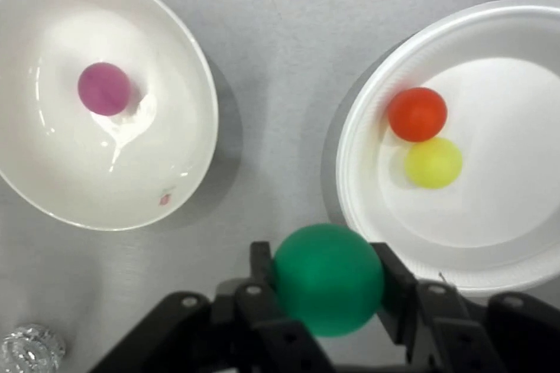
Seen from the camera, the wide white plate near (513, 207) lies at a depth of 0.35 metres.
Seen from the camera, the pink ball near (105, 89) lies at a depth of 0.32 metres.
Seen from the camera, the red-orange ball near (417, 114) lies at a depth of 0.30 metres.
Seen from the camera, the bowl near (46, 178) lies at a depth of 0.34 metres.
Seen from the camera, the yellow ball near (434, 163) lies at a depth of 0.32 metres.
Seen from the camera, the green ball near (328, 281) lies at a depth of 0.14 metres.
